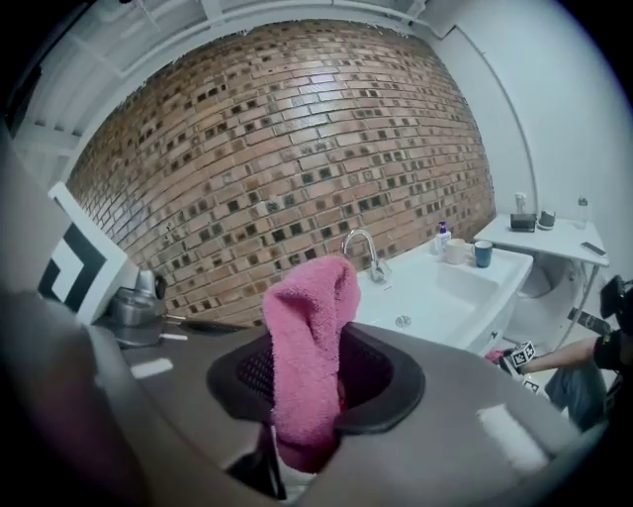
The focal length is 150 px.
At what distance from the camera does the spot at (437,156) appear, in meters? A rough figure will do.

Approx. 0.62 meters

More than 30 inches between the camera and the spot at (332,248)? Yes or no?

No

